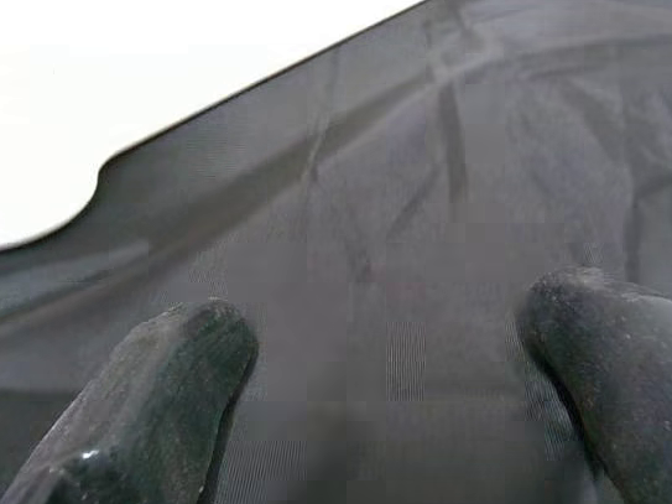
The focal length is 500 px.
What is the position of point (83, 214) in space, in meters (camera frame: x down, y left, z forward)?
(-0.010, 0.070, 0.142)

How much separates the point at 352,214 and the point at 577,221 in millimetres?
64

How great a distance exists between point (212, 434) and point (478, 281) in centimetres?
7.3

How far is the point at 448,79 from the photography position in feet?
0.646

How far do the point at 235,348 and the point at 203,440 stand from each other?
1.7 centimetres

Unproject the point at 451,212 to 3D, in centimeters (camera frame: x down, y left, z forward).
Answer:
(-1.1, -3.3, 14.4)

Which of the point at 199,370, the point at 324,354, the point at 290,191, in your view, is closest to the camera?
the point at 199,370

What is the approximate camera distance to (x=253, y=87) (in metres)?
0.195

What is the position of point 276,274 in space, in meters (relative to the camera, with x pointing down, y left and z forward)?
(0.006, 0.015, 0.129)

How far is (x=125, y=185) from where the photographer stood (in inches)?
5.94

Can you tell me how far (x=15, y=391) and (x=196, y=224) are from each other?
5.9cm

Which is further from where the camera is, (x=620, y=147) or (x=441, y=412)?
(x=620, y=147)

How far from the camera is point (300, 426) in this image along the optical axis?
0.097 meters

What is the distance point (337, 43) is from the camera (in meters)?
0.220

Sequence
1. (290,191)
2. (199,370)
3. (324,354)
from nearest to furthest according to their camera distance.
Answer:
(199,370) < (324,354) < (290,191)

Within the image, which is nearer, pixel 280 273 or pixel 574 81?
pixel 280 273

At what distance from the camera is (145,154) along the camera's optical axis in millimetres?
160

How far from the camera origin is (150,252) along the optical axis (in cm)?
13.6

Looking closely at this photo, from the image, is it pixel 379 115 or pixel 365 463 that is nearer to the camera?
pixel 365 463

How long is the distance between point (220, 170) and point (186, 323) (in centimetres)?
8.5

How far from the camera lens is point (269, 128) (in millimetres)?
174

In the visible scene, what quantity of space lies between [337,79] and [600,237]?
114 mm

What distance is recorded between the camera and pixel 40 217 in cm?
14.0
